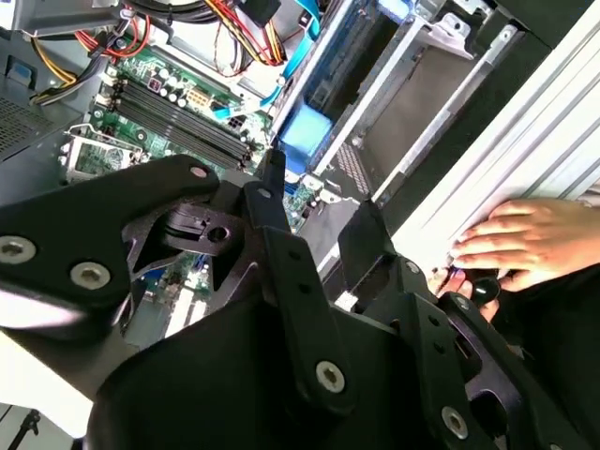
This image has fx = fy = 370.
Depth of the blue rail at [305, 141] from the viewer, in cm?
23.5 centimeters.
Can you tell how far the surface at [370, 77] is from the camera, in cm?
21.9 centimeters.
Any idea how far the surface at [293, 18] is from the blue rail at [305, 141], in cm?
16.2 centimeters.
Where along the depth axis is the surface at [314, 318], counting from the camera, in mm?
76 millimeters.
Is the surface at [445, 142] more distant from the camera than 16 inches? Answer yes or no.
No.
